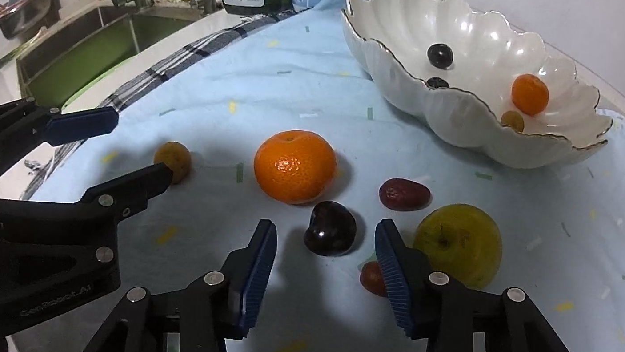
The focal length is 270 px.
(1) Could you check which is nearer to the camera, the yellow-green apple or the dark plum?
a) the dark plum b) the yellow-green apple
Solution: b) the yellow-green apple
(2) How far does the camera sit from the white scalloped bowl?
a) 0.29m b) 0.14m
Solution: b) 0.14m
